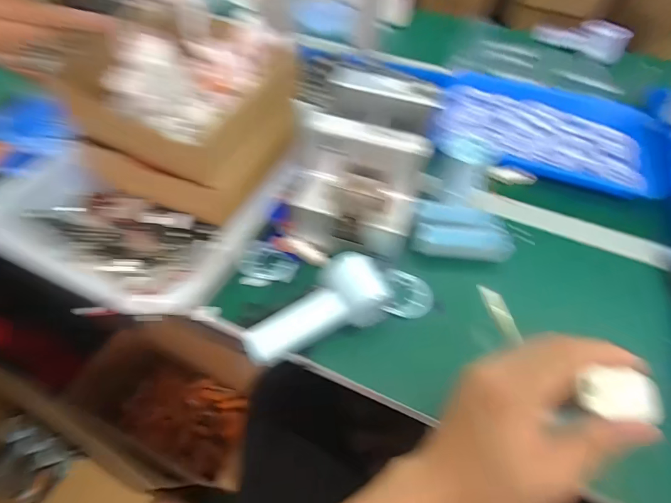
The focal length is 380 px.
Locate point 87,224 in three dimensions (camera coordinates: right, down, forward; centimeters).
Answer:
(-27.4, -3.0, 41.6)

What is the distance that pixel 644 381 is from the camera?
228mm

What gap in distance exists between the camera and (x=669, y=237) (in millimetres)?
497

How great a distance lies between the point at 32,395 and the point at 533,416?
894 mm

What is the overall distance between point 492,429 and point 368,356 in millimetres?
208

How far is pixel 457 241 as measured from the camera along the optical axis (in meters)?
0.456

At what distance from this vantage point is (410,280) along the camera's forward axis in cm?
44.5

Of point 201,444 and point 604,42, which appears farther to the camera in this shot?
point 201,444

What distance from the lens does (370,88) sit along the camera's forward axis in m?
0.429

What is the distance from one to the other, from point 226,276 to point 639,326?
0.468 m

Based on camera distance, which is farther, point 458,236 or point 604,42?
point 604,42

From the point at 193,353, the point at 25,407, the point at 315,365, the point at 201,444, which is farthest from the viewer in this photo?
the point at 193,353

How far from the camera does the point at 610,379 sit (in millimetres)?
228

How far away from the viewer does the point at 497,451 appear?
0.231 meters

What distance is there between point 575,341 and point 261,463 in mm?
576

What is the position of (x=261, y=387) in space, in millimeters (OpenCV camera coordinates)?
(-132, 243, 672)

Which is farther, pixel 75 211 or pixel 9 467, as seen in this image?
pixel 9 467

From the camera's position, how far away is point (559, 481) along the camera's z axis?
0.216m

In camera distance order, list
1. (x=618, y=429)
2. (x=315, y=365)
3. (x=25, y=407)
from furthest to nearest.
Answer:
(x=25, y=407)
(x=315, y=365)
(x=618, y=429)

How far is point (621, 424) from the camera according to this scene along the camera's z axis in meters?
0.218

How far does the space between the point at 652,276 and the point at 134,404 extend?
111.1 centimetres

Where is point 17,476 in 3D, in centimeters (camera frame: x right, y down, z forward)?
(-75.9, 53.9, 90.0)

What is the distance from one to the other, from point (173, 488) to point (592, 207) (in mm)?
823
